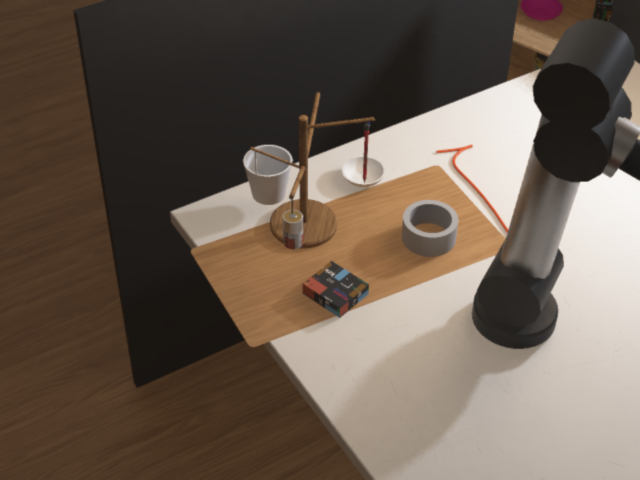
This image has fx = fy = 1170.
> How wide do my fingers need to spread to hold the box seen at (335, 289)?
0.09 m.
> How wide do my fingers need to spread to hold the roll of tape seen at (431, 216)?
0.09 m.
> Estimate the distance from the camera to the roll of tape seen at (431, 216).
2.12 m.
